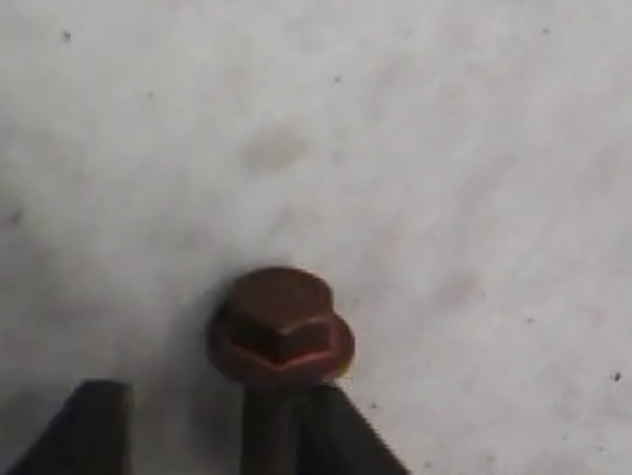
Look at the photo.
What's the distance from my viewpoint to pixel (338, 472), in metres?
I'd estimate 0.095 m.
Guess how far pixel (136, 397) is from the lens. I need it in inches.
Maybe 5.1 in.
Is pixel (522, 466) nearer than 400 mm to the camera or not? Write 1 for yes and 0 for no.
1
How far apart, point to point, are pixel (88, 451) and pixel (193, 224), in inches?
About 1.6 in.
